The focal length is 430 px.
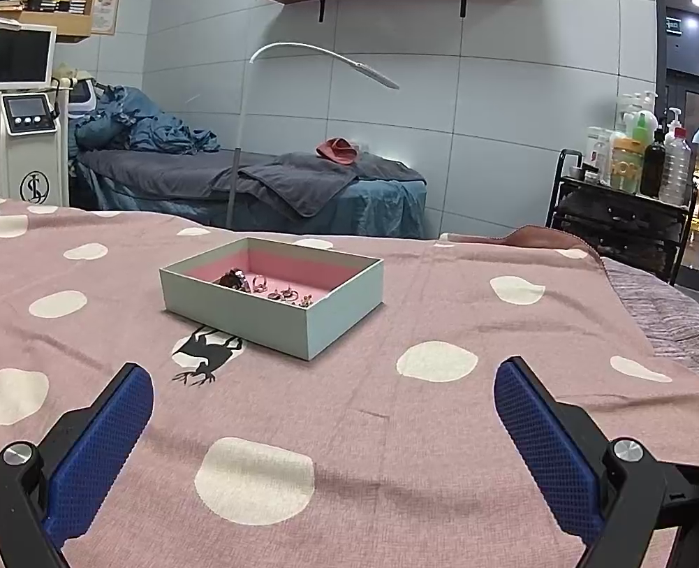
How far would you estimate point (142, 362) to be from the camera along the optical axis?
0.341 meters

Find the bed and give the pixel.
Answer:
(396,504)

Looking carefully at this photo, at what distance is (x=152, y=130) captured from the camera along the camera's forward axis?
1848 millimetres

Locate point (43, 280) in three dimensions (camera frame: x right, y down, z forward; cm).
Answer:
(-39.4, 0.5, 45.3)

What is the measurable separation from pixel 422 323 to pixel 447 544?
26.3 centimetres

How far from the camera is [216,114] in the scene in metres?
2.227

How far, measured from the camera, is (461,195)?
1.553 metres

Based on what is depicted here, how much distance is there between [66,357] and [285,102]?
1.866 metres

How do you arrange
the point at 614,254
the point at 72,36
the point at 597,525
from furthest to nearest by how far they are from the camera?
1. the point at 72,36
2. the point at 614,254
3. the point at 597,525

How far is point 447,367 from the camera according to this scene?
347 mm

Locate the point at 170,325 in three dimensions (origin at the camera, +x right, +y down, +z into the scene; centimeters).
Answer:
(-18.2, 4.5, 41.2)

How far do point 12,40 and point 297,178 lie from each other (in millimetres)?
1379

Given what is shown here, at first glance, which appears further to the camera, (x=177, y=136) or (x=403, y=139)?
(x=177, y=136)

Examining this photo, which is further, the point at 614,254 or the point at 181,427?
the point at 614,254

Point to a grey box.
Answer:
(270,296)

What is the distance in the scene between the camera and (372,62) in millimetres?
1612

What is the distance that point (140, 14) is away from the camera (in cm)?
240.4

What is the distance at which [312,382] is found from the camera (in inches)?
13.12

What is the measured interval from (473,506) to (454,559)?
0.036 meters
